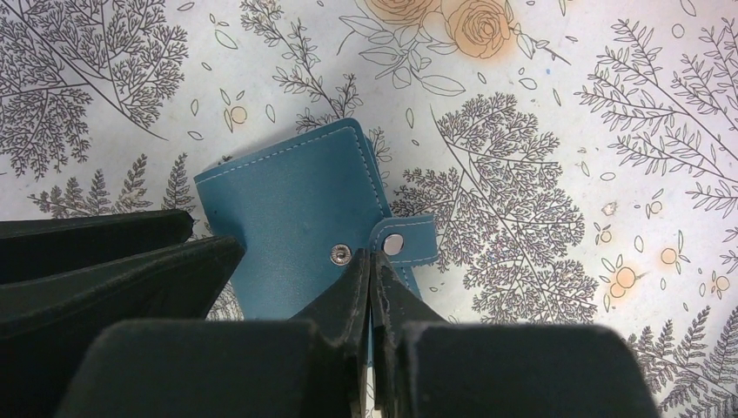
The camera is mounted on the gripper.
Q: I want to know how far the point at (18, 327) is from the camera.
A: 0.080 meters
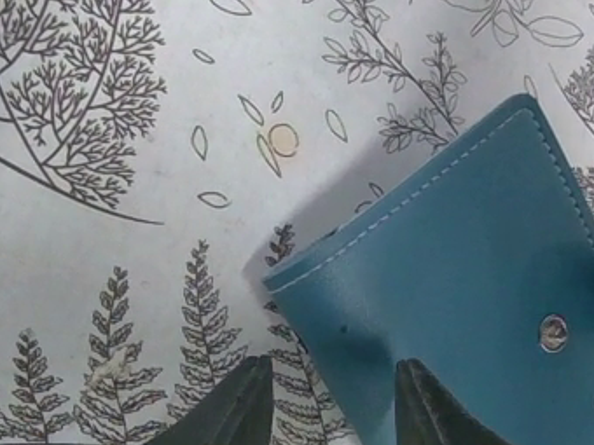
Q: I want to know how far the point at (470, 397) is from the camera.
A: 0.163 meters
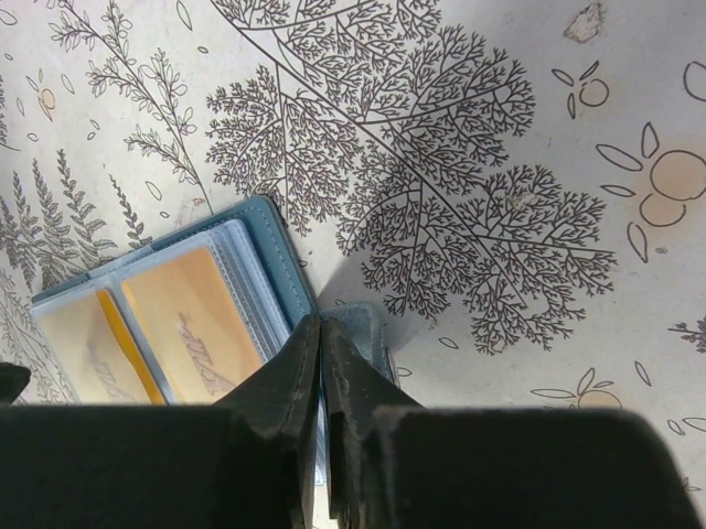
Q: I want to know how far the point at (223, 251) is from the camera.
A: 0.147 meters
